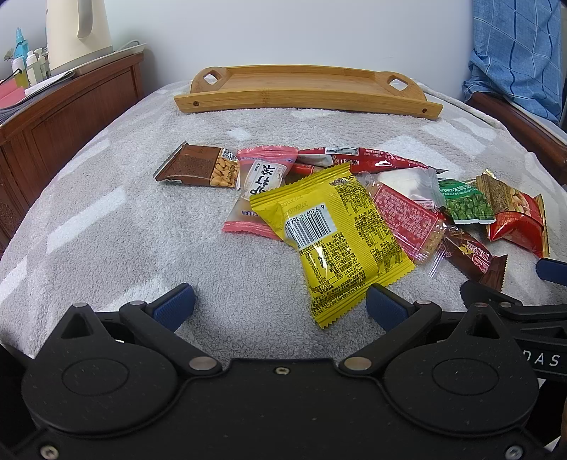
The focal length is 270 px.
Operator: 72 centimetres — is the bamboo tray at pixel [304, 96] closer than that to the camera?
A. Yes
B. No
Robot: A
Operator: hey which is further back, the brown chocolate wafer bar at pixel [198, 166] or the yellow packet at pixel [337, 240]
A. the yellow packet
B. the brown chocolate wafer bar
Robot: B
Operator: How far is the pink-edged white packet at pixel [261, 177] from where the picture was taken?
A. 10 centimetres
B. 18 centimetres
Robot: B
